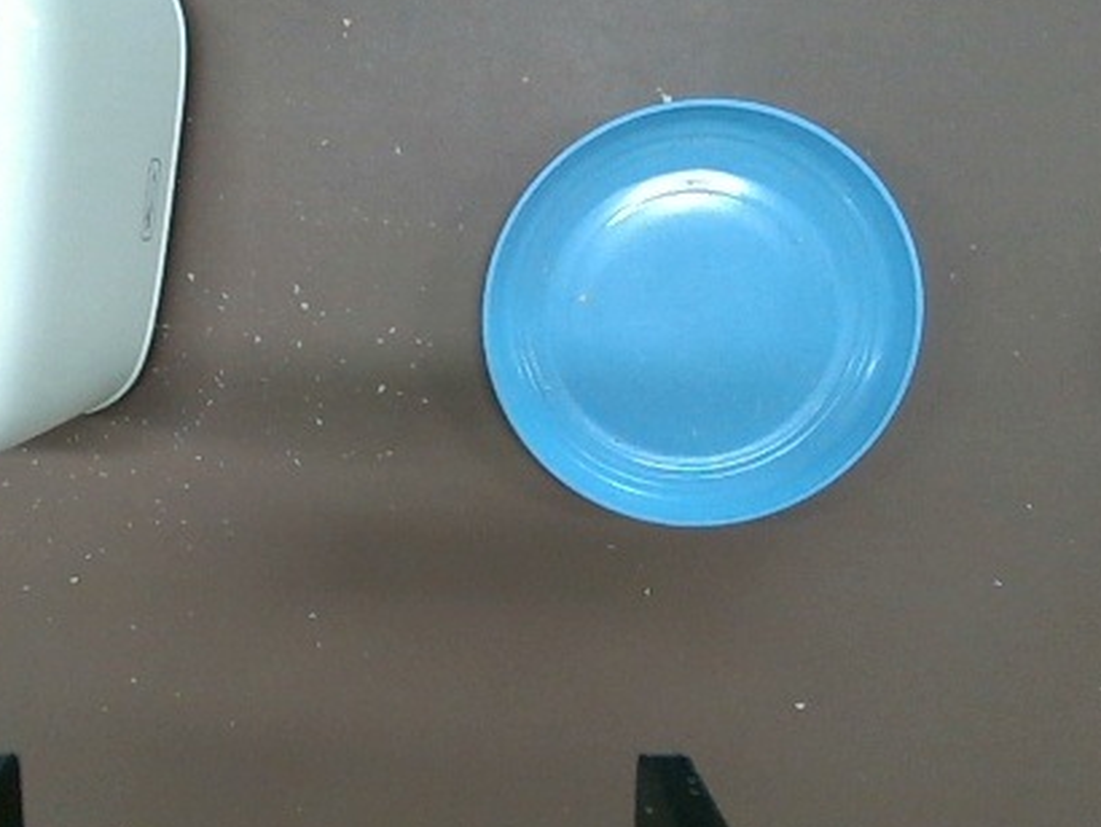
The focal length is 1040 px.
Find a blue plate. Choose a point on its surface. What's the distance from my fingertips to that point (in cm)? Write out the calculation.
Where the fingertips would meet: at (333, 775), depth ≈ 16.4 cm
Blue plate: at (704, 315), depth ≈ 49.6 cm
Forward = object depth − fingertip depth = 49.6 − 16.4 = 33.2 cm
Right of the fingertips ≈ 15.6 cm
Down from the fingertips ≈ -9.4 cm
Straight-line distance = √(forward² + right² + down²) = √(33.2² + 15.6² + (-9.4)²) = 37.9 cm
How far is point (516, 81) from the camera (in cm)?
49.3
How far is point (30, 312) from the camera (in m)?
0.378
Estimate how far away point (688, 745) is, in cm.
54.5
